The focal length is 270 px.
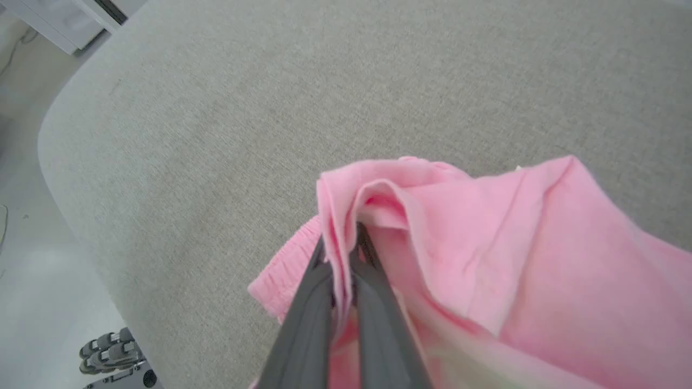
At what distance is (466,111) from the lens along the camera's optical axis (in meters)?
0.18

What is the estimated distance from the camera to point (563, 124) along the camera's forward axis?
6.41 inches

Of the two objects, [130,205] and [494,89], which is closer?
[494,89]

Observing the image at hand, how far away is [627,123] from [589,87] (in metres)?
0.03

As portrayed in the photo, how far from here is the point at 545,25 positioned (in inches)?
7.65

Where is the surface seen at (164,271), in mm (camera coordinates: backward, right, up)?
(-194, -133, -58)

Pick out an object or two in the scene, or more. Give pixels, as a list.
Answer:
- garment (486, 254)

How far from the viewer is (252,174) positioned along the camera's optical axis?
0.636 ft

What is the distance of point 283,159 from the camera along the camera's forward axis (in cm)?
19.2

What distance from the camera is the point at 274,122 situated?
0.20 metres

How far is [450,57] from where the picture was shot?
0.20 m

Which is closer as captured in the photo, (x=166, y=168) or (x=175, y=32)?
(x=166, y=168)

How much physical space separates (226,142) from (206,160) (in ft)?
0.07

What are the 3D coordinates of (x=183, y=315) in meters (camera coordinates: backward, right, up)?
(-0.181, -0.110, -0.084)

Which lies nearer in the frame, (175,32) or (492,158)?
(492,158)

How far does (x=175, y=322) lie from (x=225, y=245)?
64 millimetres

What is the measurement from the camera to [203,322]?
17.5 cm

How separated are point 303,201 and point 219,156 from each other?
0.269ft
